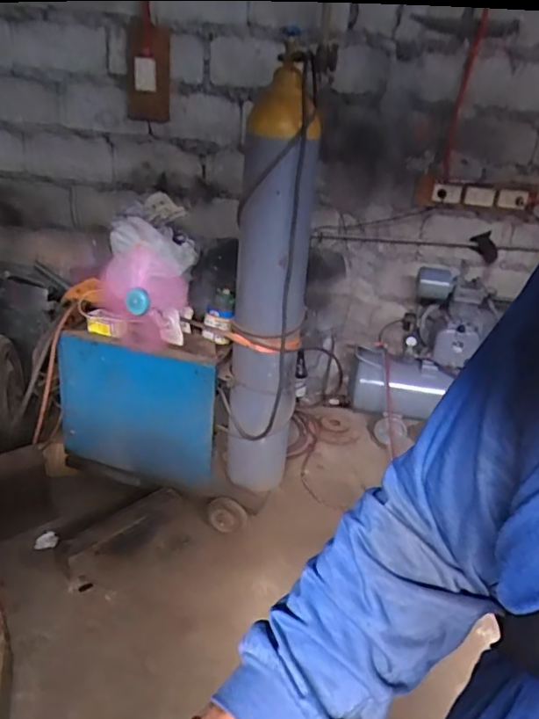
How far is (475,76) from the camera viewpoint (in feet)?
6.90

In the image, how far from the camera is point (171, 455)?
2.10m

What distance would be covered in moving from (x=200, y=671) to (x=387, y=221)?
182.7cm

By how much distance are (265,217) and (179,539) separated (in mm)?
1167

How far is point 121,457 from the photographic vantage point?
6.928 feet

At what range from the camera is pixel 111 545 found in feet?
5.99

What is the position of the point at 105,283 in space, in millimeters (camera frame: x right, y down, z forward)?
(-568, -263, 1953)

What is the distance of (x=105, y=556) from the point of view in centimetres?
180.1

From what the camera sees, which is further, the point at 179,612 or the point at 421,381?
the point at 421,381

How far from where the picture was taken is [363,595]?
14.72 inches

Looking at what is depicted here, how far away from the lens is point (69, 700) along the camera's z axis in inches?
56.97

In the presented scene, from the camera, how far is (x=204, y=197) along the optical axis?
7.690 feet

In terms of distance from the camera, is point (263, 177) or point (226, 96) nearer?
point (263, 177)

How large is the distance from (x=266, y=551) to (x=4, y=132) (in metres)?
1.84

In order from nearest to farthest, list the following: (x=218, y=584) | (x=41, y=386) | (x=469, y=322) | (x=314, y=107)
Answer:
(x=314, y=107) < (x=218, y=584) < (x=41, y=386) < (x=469, y=322)

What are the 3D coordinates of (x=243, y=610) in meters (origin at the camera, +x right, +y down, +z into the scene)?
(-0.079, 0.768, 1.724)

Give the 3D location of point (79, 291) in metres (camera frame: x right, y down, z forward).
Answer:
(-0.654, -0.234, 1.937)

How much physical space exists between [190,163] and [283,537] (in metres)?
1.49

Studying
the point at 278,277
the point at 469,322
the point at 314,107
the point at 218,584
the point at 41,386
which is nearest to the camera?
the point at 314,107

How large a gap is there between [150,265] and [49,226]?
83.8 centimetres

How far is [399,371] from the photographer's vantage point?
2.47 meters

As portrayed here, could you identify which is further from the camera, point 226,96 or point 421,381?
point 421,381

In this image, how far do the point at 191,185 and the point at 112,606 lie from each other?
1.59m
